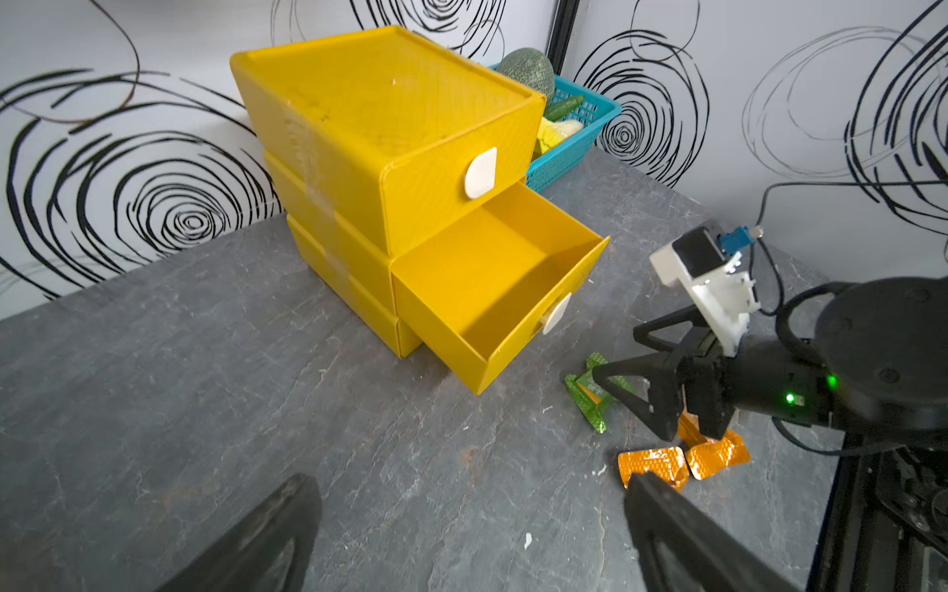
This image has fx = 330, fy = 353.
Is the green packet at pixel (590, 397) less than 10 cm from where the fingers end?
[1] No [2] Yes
[1] No
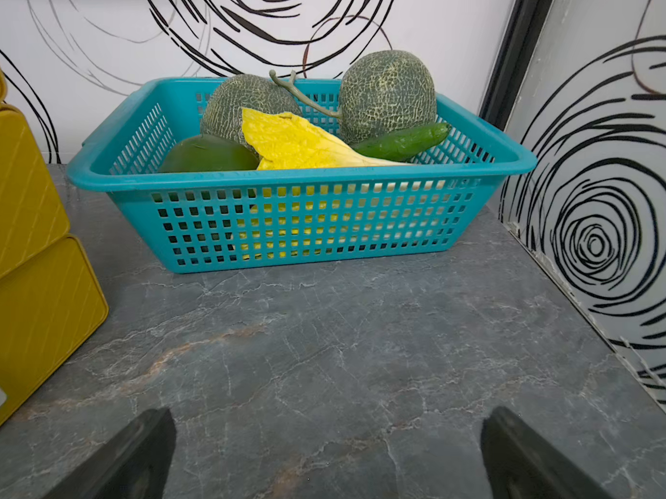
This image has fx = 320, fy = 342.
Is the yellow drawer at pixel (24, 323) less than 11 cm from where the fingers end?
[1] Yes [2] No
[2] No
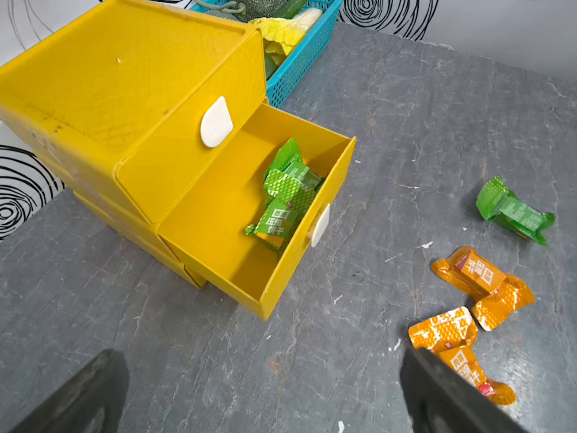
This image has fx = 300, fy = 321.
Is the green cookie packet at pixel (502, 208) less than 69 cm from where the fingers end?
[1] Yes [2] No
[1] Yes
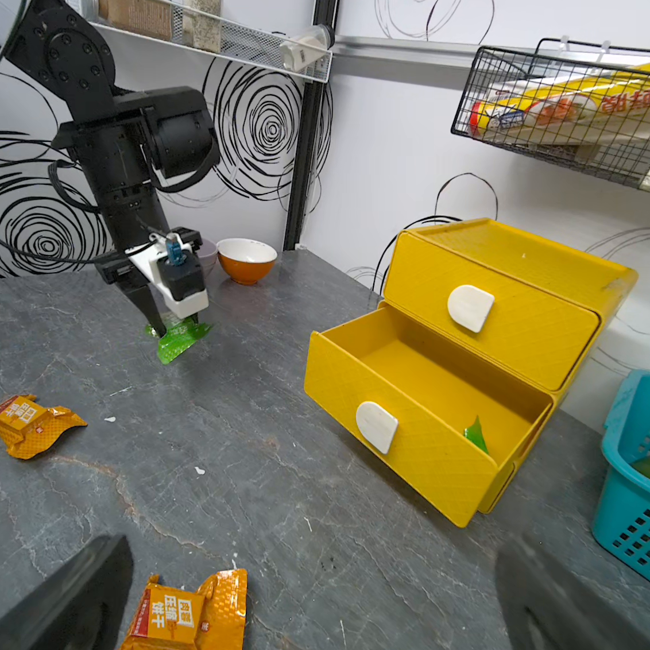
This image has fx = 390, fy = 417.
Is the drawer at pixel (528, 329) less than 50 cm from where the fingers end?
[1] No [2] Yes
[2] Yes
